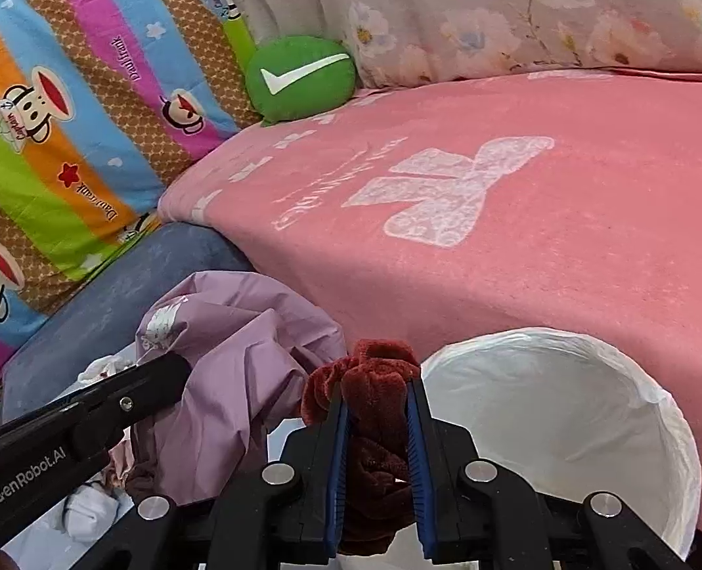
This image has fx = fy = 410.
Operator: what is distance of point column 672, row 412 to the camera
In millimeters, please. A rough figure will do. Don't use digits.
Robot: one hundred ninety-five millimetres
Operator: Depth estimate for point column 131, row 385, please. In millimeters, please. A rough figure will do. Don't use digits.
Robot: one hundred twenty-seven millimetres
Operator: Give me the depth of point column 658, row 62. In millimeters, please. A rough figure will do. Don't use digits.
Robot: five hundred thirty-eight millimetres
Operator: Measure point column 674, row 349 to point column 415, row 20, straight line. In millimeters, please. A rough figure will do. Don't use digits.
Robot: nine hundred eighty-nine millimetres
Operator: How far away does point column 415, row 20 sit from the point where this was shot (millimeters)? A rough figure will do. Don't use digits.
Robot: eight hundred eighty-two millimetres
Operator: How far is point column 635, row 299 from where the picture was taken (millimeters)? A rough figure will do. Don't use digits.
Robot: two hundred fifty-six millimetres
